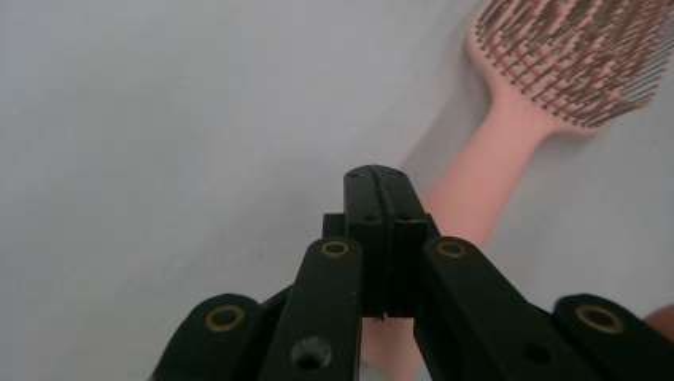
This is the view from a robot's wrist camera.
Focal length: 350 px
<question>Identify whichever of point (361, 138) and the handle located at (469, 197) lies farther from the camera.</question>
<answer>Point (361, 138).</answer>
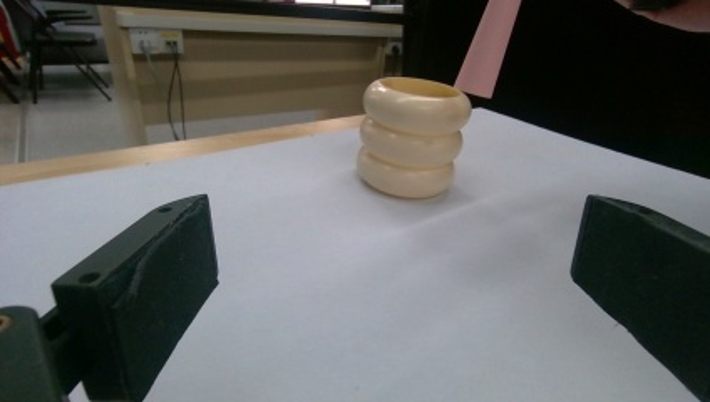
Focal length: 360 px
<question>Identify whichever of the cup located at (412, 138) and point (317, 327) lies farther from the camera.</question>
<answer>The cup located at (412, 138).</answer>
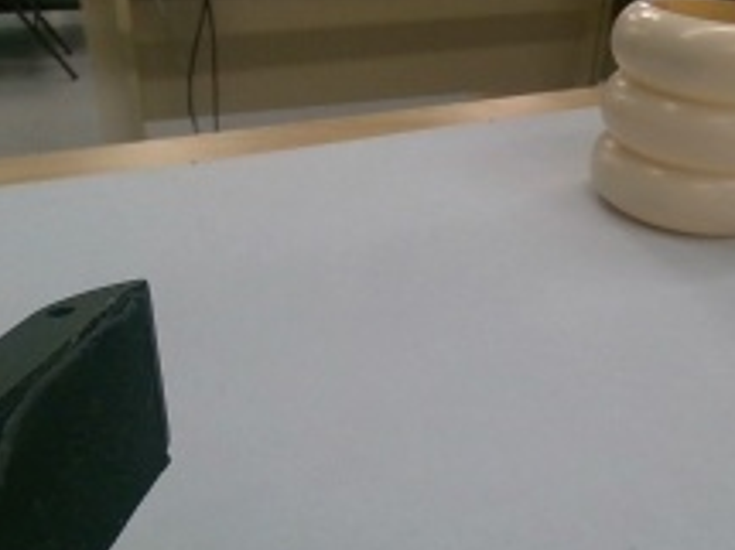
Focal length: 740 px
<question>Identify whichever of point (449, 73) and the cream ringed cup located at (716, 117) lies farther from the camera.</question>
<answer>Point (449, 73).</answer>
